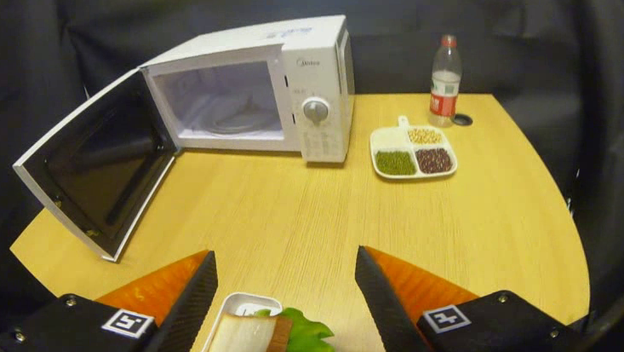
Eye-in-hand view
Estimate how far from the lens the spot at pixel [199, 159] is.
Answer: about 53.9 centimetres
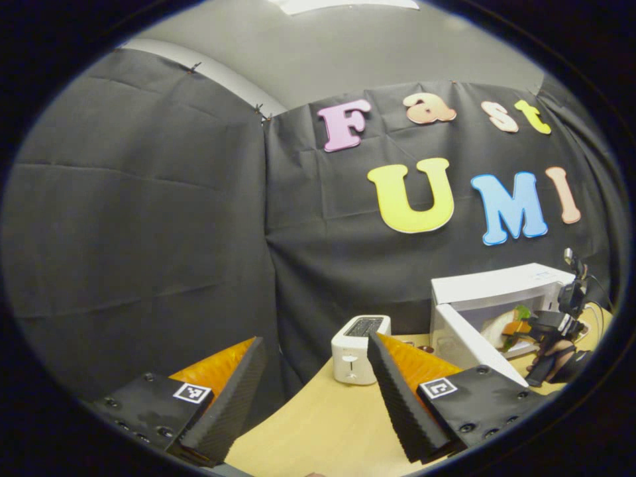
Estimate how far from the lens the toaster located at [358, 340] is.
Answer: about 47.3 centimetres
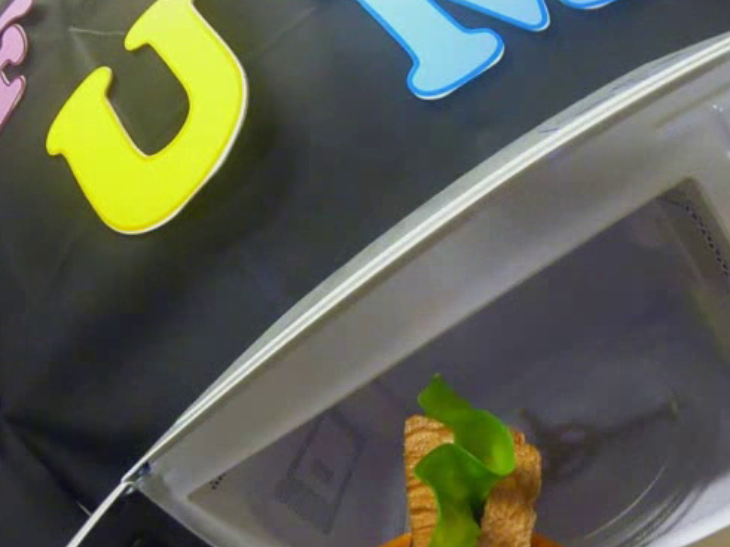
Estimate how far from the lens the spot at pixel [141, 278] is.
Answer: about 55.4 centimetres
